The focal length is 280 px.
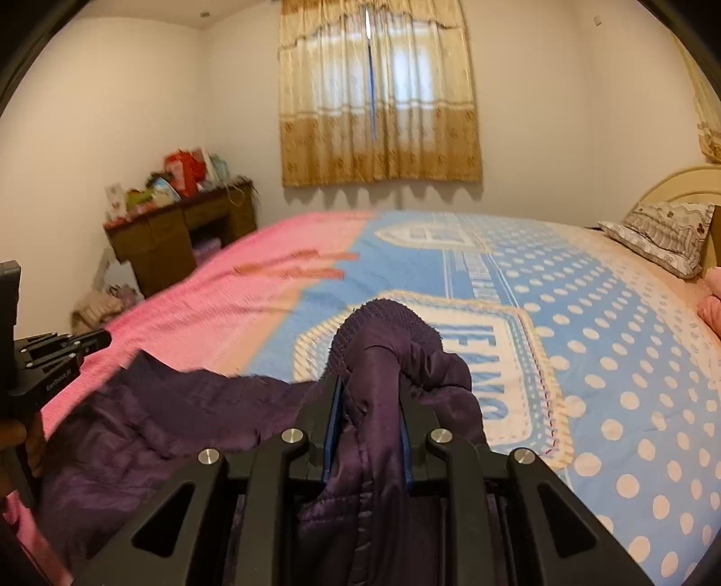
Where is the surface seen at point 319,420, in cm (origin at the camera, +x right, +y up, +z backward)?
(-1.3, -3.3, -8.2)

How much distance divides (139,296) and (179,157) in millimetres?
1073

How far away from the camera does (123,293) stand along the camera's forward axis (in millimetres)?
1265

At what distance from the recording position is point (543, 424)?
0.231 metres

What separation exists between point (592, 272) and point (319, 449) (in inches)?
31.07

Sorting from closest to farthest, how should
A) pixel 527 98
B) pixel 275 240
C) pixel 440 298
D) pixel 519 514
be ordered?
1. pixel 519 514
2. pixel 440 298
3. pixel 275 240
4. pixel 527 98

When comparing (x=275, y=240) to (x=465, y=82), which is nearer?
(x=275, y=240)

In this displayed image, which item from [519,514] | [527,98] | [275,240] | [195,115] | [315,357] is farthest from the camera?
[195,115]

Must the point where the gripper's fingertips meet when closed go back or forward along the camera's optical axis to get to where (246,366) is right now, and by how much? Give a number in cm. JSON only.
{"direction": "forward", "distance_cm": 21.8}

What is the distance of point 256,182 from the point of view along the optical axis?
204.6 cm

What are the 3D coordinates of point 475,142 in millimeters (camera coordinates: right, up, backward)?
(752, 1136, -1525)

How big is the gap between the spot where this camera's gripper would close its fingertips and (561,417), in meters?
0.248

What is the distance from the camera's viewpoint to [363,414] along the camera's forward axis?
95mm

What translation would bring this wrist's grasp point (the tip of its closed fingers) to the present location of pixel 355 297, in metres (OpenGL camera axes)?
(-0.014, 0.062, -0.360)

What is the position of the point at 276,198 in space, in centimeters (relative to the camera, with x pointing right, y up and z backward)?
(-70.0, 92.6, -208.2)

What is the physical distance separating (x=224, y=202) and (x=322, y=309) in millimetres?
1788

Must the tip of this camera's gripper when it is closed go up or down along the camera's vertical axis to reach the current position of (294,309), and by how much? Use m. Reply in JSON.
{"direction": "up", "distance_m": 0.043}

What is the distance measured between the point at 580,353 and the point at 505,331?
12.3 centimetres

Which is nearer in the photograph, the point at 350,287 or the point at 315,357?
the point at 315,357

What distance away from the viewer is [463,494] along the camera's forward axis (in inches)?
2.05

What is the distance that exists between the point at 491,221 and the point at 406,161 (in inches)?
38.07

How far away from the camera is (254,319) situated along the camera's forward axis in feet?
1.456

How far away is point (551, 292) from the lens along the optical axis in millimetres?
469

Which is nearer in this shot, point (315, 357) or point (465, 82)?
point (315, 357)

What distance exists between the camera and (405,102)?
1.492 meters

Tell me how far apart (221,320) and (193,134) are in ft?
8.043

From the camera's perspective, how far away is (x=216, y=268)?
619mm
